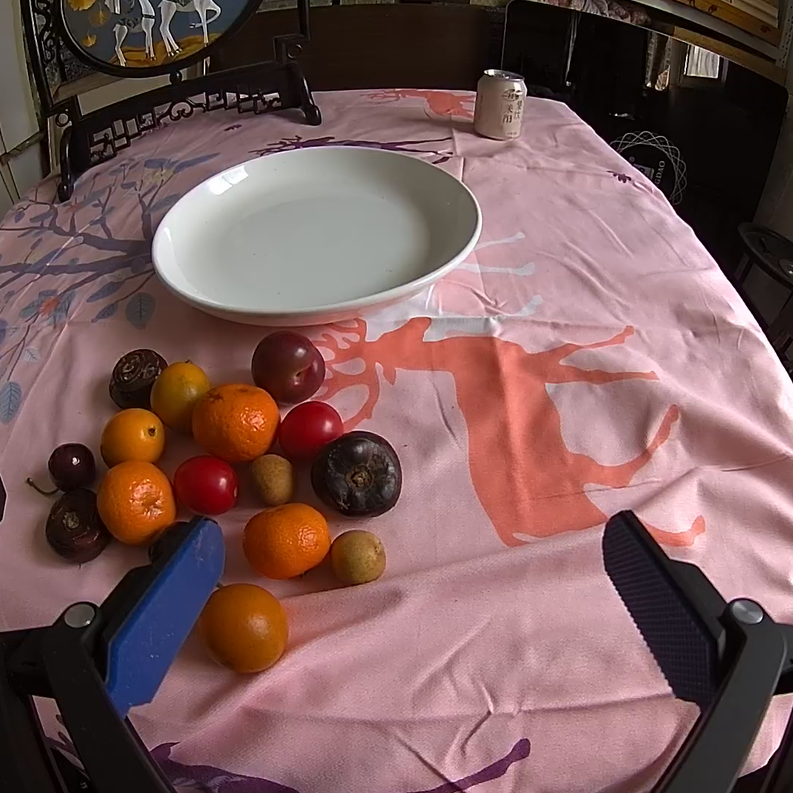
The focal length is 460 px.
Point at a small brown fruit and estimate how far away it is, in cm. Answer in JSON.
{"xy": [358, 553], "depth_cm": 17.6}
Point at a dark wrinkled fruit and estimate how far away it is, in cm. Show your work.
Location: (358, 470)
Endpoints: (311, 474), (401, 474)
Size in pixels = 401 - 311 = 90 px
Physical size ≈ 4.1 cm
Depth = focal length · physical size / size in pixels = 460 · 4.1 / 90 = 21.0 cm
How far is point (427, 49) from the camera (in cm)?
99.0
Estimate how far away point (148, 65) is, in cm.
42.3
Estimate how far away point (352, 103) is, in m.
0.615
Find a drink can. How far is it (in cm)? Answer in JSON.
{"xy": [502, 90], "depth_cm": 47.4}
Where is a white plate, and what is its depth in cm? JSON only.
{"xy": [325, 233], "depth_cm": 34.8}
